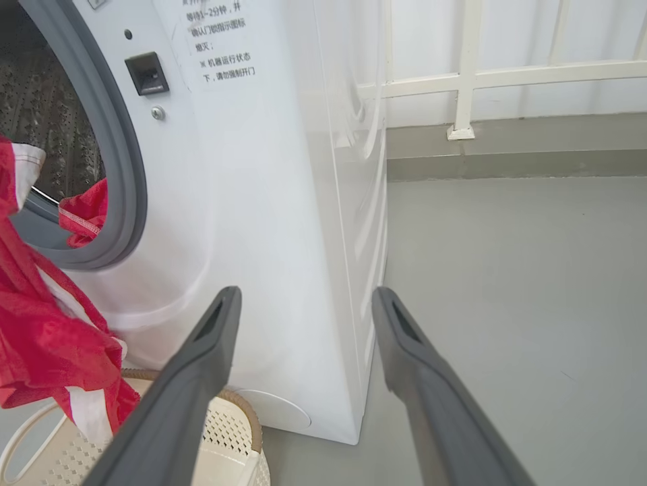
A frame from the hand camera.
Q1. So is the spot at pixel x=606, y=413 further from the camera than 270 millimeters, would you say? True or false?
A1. true

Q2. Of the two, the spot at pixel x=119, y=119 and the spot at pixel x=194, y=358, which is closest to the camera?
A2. the spot at pixel x=194, y=358

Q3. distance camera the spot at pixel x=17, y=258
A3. 255 millimeters

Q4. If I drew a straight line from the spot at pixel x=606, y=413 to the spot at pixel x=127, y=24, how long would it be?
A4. 639 millimeters

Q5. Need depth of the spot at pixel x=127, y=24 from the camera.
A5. 170 millimeters

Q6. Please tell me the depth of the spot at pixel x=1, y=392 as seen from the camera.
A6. 245 millimeters

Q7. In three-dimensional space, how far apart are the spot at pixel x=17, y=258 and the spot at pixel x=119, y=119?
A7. 162 millimeters

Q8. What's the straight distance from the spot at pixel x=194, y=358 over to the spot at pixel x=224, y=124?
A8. 142 millimeters

